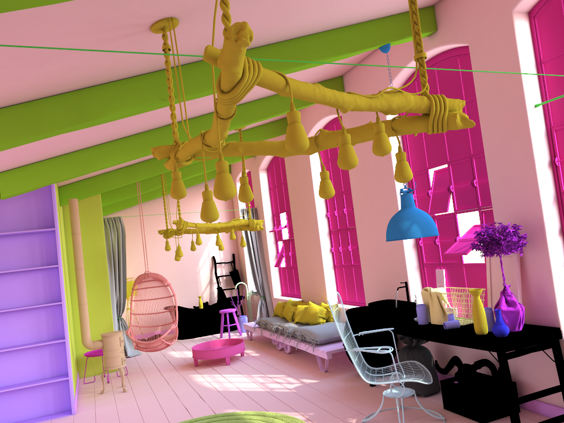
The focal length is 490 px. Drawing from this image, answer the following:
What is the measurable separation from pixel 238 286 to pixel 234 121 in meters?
6.72

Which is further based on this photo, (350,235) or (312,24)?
(350,235)

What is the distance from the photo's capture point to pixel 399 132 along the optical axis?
2754mm

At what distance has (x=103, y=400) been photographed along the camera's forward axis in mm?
6608

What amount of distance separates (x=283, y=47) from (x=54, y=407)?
5.23 metres

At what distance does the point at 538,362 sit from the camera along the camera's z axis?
14.4 ft

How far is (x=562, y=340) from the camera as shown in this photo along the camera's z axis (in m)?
4.14

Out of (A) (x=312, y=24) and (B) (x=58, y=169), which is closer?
(A) (x=312, y=24)

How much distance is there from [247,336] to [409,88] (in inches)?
236

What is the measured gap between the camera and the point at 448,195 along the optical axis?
18.1 feet

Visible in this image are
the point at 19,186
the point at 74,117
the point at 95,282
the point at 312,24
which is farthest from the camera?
the point at 95,282

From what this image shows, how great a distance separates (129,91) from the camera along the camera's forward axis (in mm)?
3942

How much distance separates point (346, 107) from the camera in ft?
7.66

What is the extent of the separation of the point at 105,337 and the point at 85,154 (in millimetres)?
2760

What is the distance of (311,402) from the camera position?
545cm

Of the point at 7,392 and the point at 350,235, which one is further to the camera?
the point at 350,235

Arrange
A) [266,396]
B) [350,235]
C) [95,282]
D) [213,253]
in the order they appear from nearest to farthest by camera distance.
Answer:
[266,396] → [350,235] → [95,282] → [213,253]

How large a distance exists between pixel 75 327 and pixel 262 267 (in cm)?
410

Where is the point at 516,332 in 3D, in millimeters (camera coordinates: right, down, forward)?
(1975, 974, 4107)

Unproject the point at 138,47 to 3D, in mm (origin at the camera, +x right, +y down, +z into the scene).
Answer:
(-1010, -1197, 3439)

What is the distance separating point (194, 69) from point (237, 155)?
1392mm

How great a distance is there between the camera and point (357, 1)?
4.19 meters

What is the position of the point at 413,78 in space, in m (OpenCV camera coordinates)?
(0.72, -0.76, 2.68)
